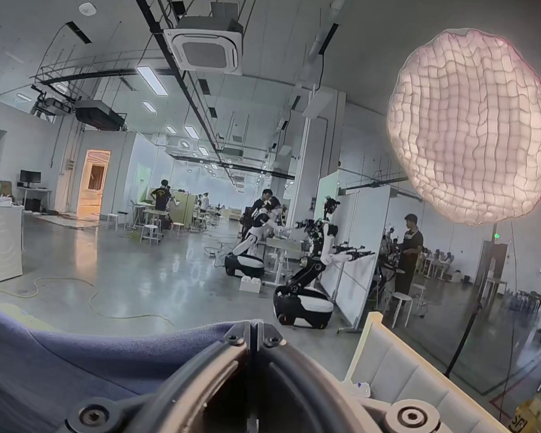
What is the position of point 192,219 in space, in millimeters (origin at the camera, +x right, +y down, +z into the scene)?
(-2292, 88, 6407)

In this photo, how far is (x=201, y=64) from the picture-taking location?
9.111ft

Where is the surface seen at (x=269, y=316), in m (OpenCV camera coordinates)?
(-0.002, 1.199, 2.551)

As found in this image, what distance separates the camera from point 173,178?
6.525 meters

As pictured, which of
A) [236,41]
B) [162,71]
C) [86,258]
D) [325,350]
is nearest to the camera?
[325,350]

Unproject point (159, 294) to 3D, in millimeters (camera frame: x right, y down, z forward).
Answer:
(-1381, 965, 2466)

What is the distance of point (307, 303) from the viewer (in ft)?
7.761

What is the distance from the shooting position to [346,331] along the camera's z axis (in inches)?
93.04

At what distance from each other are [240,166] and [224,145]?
123.3 cm

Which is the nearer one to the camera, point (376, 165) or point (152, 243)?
point (152, 243)

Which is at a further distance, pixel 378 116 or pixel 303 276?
pixel 378 116

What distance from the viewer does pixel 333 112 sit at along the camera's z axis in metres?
5.758

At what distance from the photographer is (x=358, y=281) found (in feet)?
8.613

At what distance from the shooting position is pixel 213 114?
666.3cm

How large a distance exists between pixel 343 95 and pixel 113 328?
7.013 metres

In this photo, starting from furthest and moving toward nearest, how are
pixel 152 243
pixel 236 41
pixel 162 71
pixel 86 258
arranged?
1. pixel 152 243
2. pixel 162 71
3. pixel 86 258
4. pixel 236 41

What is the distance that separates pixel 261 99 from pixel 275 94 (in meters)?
0.489

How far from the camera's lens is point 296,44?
3920 mm

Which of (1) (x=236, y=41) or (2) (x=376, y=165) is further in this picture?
(2) (x=376, y=165)

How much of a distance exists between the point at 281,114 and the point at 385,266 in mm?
5440

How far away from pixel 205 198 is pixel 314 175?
317.0 cm

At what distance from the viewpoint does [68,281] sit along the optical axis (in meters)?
1.943

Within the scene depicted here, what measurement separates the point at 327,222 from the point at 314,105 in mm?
2925
